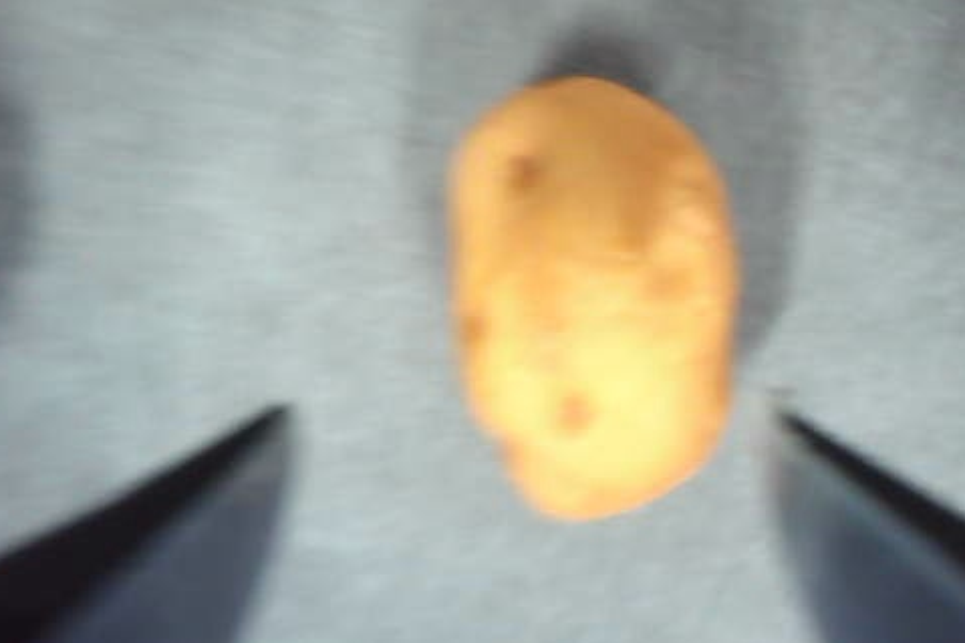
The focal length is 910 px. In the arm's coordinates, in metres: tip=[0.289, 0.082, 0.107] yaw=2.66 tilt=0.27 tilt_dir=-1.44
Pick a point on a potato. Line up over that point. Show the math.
Potato: pixel (593, 295)
Going straight down, the gripper lands at: (569, 355)
Offset right in the image ≈ 0.004 m
Offset up in the image ≈ 0.011 m
Image right, in the arm's axes = (cos(yaw), sin(yaw)) = (cos(2.66), sin(2.66)) = (-0.886, 0.463)
Image up, in the arm's axes = (-sin(yaw), cos(yaw)) = (-0.463, -0.886)
Move = offset right × image right + offset up × image up = 0.004 × (-0.886, 0.463) + 0.011 × (-0.463, -0.886) = (-0.009, -0.008) m
New position = tip + move = (0.289, 0.082) + (-0.009, -0.008) = (0.280, 0.074) m
Length of the move = √((-0.009)² + (-0.008)²) = 0.012 m
Lined up before moving (within 0.02 m)? 0.012 < 0.02, so yes
